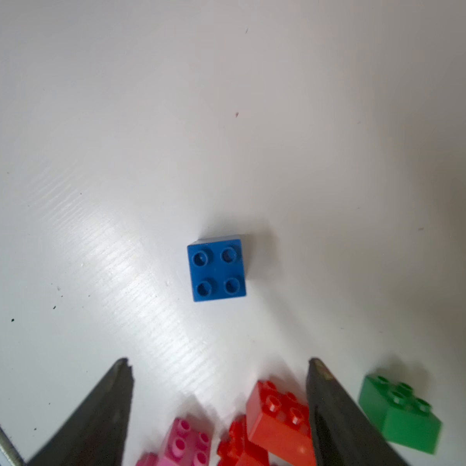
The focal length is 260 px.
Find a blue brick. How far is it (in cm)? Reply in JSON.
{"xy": [216, 268], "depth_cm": 15.2}
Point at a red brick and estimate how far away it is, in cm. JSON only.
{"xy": [279, 419], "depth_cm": 16.3}
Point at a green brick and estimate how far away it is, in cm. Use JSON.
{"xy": [399, 412], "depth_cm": 15.6}
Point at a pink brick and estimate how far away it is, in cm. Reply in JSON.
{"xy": [183, 444], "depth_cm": 17.2}
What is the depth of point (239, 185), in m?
0.186
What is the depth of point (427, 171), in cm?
18.1
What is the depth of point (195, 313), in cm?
18.9
